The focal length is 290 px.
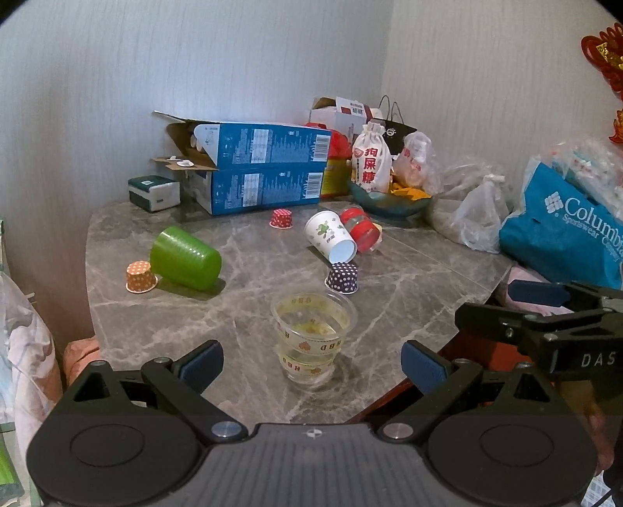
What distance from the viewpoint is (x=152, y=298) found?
33.5 cm

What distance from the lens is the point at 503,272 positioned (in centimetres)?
55.3

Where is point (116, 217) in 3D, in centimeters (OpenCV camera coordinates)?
(-44.8, -13.9, 55.2)

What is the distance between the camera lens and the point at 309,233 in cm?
48.8

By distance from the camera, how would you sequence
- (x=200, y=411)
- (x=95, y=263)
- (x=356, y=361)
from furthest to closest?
(x=95, y=263)
(x=356, y=361)
(x=200, y=411)

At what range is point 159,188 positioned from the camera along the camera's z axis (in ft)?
1.889

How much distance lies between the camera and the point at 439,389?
7.7 cm

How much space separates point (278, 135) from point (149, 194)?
1.045 ft

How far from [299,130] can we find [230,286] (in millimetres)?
429

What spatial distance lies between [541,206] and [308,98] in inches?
31.56

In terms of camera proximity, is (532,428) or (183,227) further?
(183,227)

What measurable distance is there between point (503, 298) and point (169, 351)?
2.343 feet

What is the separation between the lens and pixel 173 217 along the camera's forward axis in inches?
22.57

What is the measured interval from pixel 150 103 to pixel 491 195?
36.90 inches

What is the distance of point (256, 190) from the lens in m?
0.629

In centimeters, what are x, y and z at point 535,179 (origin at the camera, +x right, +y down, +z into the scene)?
(60.9, -26.5, 58.0)

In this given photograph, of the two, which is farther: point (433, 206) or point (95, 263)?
point (433, 206)

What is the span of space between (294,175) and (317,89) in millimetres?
459

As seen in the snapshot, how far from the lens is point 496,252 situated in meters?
0.648

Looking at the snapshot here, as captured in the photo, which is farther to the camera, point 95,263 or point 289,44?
point 289,44

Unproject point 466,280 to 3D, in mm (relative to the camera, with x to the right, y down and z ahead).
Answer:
(290, 7, 489)

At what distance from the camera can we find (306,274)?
0.437 m

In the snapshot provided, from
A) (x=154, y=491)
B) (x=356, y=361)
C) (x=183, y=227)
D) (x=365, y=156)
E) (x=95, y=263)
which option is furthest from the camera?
(x=365, y=156)
